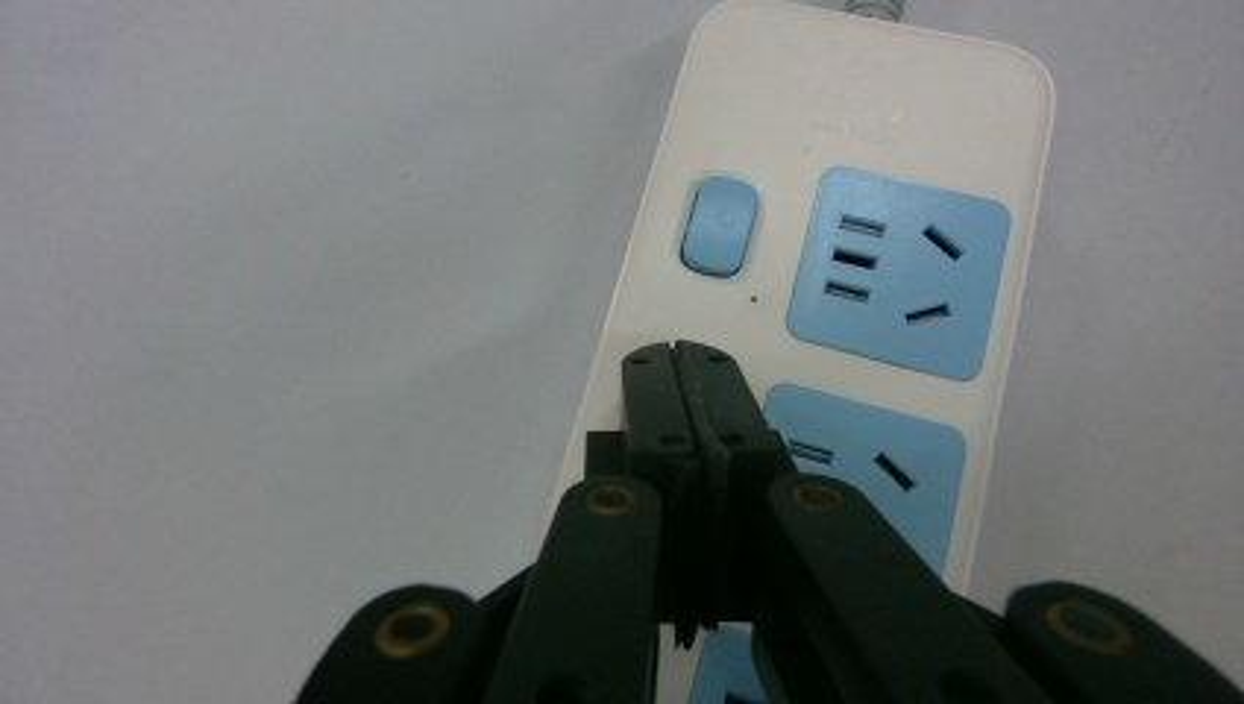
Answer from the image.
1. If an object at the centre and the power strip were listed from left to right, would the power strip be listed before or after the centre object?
After
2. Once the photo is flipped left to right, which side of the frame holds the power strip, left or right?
Left
